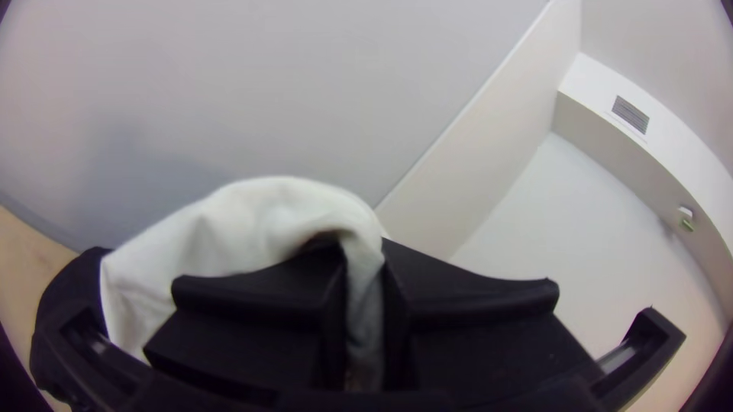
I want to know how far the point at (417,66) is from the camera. 0.436 meters.
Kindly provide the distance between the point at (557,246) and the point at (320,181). 1.273 meters.
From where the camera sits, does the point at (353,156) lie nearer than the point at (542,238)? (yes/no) Yes.
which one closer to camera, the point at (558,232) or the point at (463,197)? The point at (463,197).
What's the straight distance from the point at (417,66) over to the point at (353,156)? 0.201 meters.
